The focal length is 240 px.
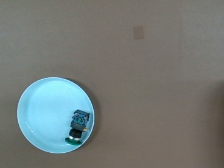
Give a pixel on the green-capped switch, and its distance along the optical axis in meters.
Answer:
(78, 128), 0.548 meters

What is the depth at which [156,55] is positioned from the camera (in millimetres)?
542

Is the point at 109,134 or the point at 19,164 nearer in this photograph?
the point at 109,134

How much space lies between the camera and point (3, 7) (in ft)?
1.89

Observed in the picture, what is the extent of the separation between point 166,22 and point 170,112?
0.684 ft

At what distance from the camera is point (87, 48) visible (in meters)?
0.56

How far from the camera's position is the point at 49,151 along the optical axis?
0.58m

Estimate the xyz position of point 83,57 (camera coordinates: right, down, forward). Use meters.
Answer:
(-0.065, -0.061, 0.564)

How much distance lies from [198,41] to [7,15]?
444 mm

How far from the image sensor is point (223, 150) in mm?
542

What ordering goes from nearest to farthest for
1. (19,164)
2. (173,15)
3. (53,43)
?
(173,15) → (53,43) → (19,164)

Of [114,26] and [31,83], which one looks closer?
[114,26]

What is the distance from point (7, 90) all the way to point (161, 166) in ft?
1.38

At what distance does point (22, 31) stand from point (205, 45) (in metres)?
0.42

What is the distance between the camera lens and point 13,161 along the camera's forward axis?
613mm

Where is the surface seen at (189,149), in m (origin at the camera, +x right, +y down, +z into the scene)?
(0.190, 0.160, 0.553)

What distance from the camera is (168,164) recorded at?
56.3 centimetres

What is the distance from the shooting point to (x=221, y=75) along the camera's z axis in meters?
0.53
